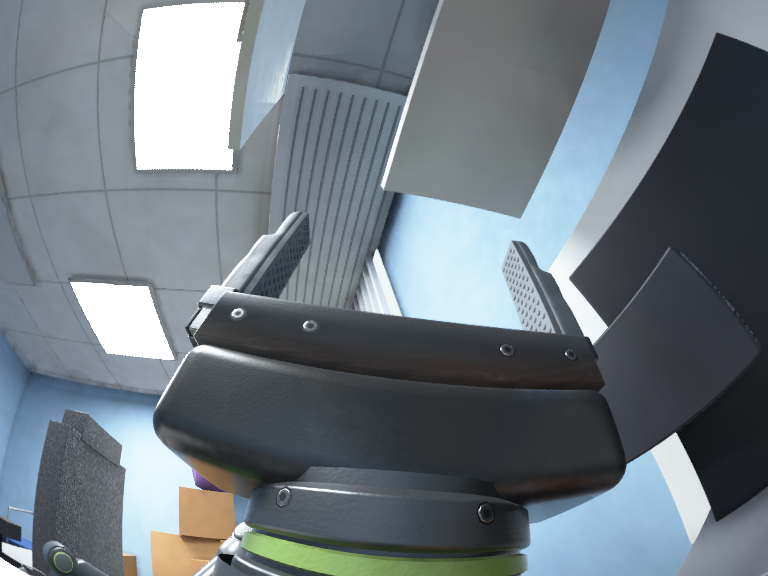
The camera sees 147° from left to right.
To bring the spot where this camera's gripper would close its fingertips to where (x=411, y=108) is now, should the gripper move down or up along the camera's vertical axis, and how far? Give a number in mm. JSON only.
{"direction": "up", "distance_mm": 232}

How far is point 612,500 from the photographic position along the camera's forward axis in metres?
0.363

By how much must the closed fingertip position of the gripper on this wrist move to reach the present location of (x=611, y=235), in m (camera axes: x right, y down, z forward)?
(0.157, -0.013, 0.016)

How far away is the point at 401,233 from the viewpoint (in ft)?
4.822

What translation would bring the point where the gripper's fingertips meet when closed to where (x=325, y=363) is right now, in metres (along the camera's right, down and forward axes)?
(-0.027, 0.043, -0.097)

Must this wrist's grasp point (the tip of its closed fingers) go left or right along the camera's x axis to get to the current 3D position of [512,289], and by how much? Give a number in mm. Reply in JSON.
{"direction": "right", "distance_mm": 52}

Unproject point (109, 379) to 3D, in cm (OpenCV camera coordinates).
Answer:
(-315.9, 105.3, 231.3)

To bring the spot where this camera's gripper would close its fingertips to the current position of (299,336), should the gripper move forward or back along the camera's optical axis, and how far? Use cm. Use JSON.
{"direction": "back", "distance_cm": 9.1}

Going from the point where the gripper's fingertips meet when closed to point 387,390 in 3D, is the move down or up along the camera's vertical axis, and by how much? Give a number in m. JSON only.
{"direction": "down", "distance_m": 0.047}

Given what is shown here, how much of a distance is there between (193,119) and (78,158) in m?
0.891

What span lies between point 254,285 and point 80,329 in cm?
331.6

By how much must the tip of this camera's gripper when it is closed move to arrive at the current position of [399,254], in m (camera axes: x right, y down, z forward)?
(0.063, -0.140, 1.321)

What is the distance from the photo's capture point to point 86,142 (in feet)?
3.208

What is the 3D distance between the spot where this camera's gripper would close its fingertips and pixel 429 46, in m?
0.346

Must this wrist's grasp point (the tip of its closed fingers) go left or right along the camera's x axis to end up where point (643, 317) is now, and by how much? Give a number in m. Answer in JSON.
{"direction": "right", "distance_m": 0.115}

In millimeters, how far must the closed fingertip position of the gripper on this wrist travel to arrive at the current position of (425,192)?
349

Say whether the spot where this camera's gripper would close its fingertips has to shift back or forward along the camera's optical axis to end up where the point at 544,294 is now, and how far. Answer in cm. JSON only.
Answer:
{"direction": "back", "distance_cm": 4.6}

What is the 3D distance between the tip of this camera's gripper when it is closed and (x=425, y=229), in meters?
1.100

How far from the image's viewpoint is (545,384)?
0.063 meters

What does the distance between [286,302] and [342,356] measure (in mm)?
24
